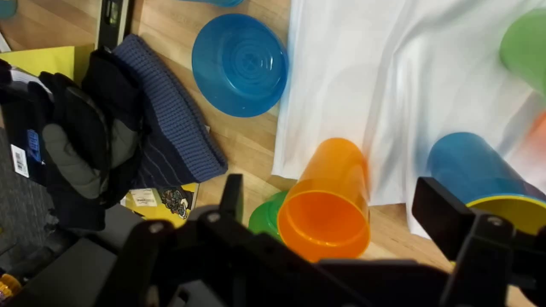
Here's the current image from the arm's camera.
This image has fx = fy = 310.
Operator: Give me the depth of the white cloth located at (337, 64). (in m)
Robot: about 0.365 m
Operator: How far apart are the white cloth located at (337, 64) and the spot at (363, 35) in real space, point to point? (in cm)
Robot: about 4.1 cm
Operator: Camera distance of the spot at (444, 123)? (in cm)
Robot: about 36.1 cm
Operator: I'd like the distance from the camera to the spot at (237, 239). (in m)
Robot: about 0.096 m
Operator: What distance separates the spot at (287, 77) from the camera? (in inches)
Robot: about 15.1 in
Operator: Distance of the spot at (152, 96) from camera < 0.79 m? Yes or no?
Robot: yes
